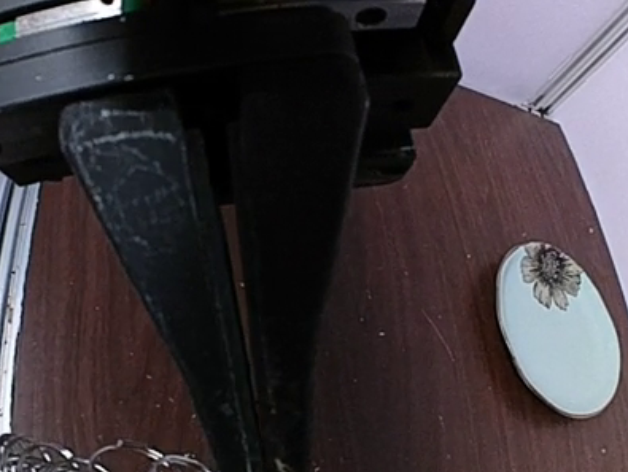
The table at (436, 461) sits 41.0cm from the camera.
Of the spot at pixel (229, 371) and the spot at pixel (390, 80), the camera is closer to the spot at pixel (229, 371).
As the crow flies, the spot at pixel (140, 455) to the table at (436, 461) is 23.7cm.
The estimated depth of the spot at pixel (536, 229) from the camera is 62.2cm.
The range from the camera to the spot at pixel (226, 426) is 8.3cm.
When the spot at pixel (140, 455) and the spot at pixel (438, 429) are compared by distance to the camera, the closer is the spot at pixel (140, 455).
